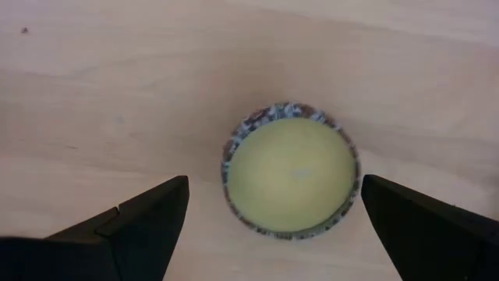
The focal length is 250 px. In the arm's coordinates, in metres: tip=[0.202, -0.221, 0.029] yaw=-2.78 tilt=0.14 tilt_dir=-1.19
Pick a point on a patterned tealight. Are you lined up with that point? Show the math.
Patterned tealight: pixel (291, 167)
Going straight down, the gripper lands at: (274, 182)
Error right in the picture ≈ 0.007 m
Error up in the picture ≈ 0.007 m
Picture right, in the arm's axes = (cos(yaw), sin(yaw)) = (cos(-2.78), sin(-2.78)) = (-0.935, -0.354)
Picture up, in the arm's axes = (-sin(yaw), cos(yaw)) = (0.354, -0.935)
Move = error right × picture right + error up × picture up = 0.007 × (-0.935, -0.354) + 0.007 × (0.354, -0.935) = (-0.004, -0.009) m
Target = tip + move = (0.202, -0.221) + (-0.004, -0.009) = (0.198, -0.230) m
Distance to move = √((-0.004)² + (-0.009)²) = 0.010 m
Lined up (within 0.02 m)? 0.010 < 0.02, so yes
